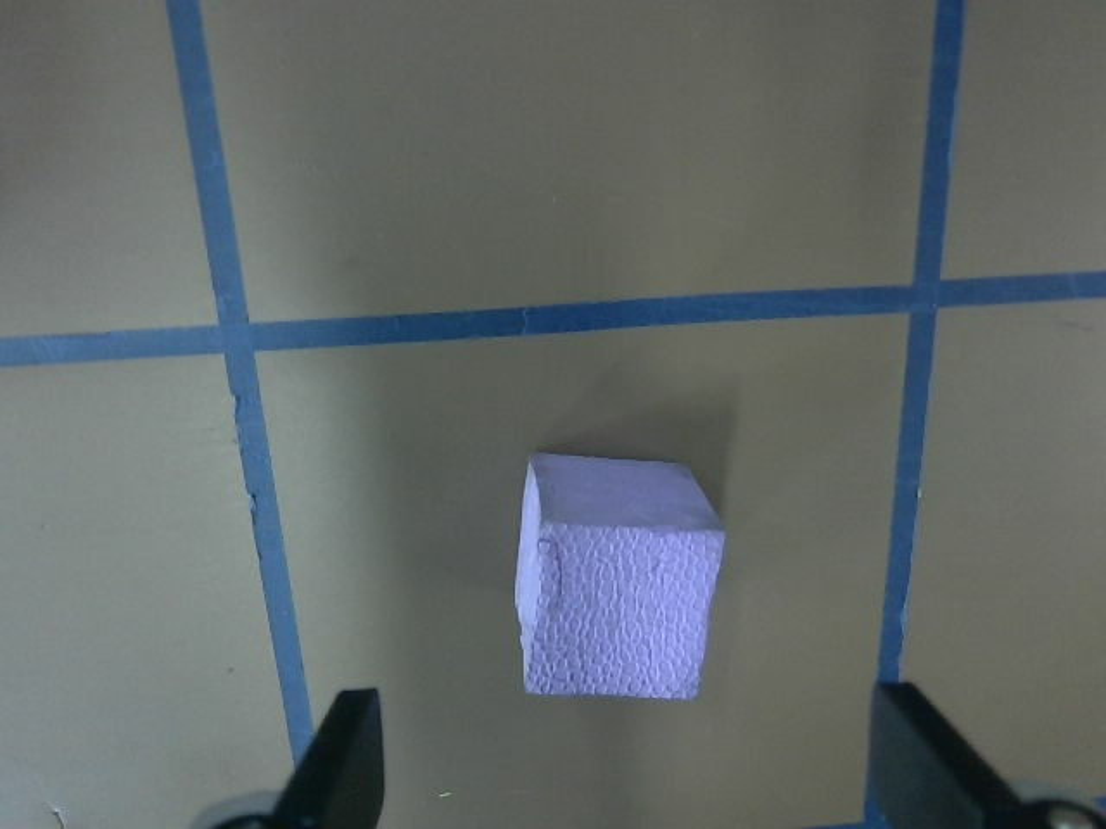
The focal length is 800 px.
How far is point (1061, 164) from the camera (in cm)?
27.1
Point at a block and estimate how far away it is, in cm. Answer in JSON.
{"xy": [619, 539], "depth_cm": 23.1}
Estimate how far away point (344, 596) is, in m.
0.300
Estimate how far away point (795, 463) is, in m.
0.297
